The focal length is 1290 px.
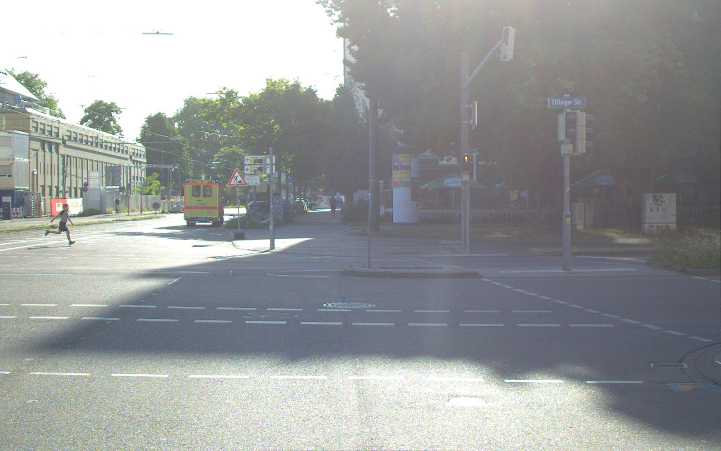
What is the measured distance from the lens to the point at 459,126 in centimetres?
4537

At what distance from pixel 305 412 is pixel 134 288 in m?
12.3

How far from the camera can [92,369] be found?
1183cm

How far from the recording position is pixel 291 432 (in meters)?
8.81

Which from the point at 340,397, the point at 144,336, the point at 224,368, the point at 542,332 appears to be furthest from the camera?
the point at 542,332

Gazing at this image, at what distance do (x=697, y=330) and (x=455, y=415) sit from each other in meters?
7.22

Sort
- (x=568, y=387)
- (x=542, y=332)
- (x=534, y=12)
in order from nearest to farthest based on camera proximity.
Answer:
1. (x=568, y=387)
2. (x=542, y=332)
3. (x=534, y=12)

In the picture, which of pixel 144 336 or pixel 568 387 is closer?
pixel 568 387

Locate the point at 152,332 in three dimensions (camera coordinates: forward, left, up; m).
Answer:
(15.15, 2.42, -1.30)

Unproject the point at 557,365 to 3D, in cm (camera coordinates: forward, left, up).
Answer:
(1277, -198, -142)

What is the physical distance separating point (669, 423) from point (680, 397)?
1351mm

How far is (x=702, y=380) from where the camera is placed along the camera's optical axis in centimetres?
1175

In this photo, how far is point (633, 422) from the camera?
952 centimetres

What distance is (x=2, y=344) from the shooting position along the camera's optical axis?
537 inches

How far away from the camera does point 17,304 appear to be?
60.8 feet

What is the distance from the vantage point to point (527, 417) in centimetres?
959

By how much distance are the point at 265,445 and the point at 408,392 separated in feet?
8.52

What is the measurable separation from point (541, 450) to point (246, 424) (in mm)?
2097

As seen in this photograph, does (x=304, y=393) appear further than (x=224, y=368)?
No

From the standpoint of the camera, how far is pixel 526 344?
47.6ft

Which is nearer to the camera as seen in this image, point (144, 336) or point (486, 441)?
point (486, 441)

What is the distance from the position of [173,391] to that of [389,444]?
8.85 feet

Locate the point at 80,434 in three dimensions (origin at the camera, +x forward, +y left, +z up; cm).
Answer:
(858, 185, -141)
